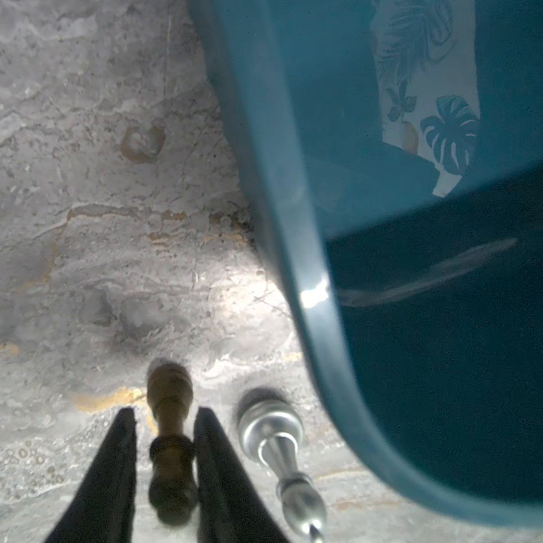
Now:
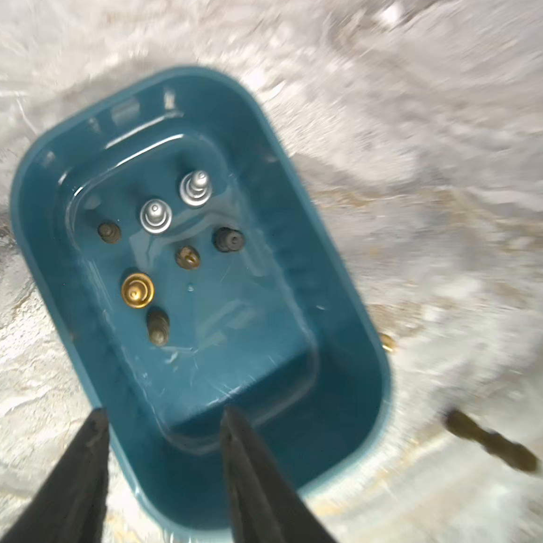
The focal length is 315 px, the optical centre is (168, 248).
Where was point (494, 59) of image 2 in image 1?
out of view
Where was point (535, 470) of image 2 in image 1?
out of view
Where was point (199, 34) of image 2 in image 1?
out of view
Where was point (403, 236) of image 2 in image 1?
out of view
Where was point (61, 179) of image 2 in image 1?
out of view
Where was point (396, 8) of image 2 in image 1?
out of view
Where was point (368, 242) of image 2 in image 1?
out of view
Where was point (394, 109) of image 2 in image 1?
out of view
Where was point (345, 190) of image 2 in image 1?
out of view
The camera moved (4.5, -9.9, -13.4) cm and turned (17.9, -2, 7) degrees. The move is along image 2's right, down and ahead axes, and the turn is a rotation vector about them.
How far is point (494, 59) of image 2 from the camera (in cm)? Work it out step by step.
Match in image 1: out of view, so can't triangulate
Depth ≈ 25.7 cm
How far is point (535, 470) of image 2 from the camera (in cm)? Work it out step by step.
Match in image 1: out of view, so can't triangulate
Depth ≈ 19.1 cm
